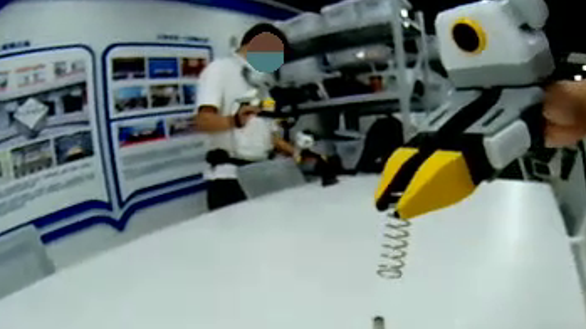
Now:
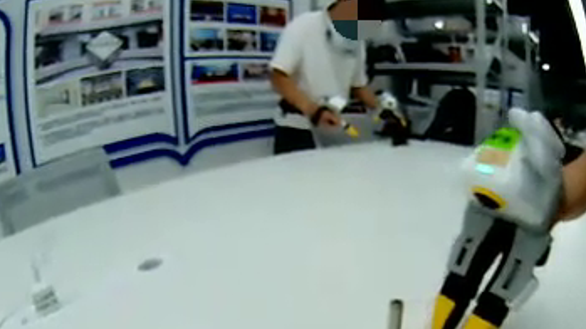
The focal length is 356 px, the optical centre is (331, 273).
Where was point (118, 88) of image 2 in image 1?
[48, 156]
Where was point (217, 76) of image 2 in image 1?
[144, 135]
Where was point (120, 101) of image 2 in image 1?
[51, 170]
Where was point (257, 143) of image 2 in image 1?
[189, 200]
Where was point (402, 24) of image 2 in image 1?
[322, 60]
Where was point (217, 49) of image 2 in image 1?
[142, 107]
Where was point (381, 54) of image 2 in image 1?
[304, 93]
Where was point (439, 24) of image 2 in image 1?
[360, 54]
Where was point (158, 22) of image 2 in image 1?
[82, 85]
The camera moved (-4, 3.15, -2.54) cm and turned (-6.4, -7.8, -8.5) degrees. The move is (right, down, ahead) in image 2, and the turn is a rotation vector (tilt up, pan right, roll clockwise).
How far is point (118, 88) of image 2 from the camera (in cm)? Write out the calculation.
Match in image 1: (48, 156)
Lens distortion: too large to triangulate
Depth by eye ~ 162.5 cm
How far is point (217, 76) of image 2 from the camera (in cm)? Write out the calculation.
Match in image 1: (144, 135)
Lens distortion: too large to triangulate
Depth by eye ~ 210.1 cm
